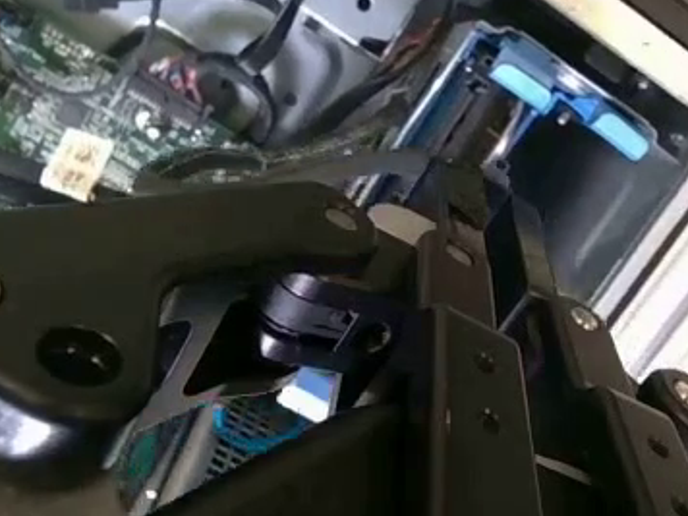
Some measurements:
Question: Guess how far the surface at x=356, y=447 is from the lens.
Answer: about 8.2 cm

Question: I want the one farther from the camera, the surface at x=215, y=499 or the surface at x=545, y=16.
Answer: the surface at x=545, y=16

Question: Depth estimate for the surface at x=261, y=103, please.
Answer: about 33.4 cm

